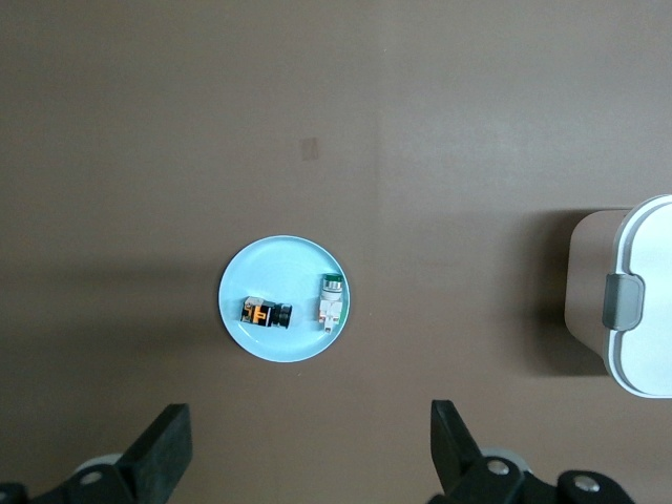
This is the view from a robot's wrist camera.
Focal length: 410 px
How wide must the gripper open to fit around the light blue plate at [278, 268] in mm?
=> 186 mm.
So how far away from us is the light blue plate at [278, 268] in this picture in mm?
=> 588 mm.
